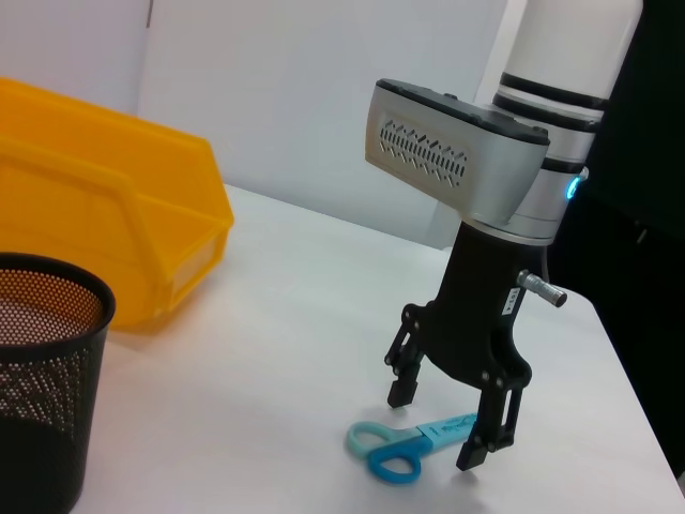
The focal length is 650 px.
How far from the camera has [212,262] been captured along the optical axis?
1.721 ft

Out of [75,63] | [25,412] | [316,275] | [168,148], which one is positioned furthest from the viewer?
[75,63]

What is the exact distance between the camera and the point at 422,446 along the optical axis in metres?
0.414

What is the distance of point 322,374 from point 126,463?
16.2cm

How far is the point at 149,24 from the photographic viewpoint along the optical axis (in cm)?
76.2

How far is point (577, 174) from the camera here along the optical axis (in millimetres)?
326

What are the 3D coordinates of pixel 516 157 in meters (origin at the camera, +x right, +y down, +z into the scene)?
(0.082, -0.046, 0.298)

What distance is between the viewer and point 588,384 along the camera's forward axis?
567mm

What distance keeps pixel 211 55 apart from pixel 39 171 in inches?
16.31

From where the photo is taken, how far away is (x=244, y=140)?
2.662 feet

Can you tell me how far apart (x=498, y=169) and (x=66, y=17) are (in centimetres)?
60.7

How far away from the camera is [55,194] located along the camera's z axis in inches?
16.20

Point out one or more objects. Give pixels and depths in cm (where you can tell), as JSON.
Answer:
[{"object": "black mesh pen holder", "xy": [43, 375]}, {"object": "yellow bin", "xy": [108, 197], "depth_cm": 40.5}]

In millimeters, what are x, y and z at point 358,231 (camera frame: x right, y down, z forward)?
(27, -33, 774)

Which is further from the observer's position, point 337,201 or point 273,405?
point 337,201

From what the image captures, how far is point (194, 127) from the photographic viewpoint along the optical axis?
81.1 cm

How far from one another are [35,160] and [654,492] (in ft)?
1.506

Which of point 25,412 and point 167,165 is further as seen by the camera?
point 167,165
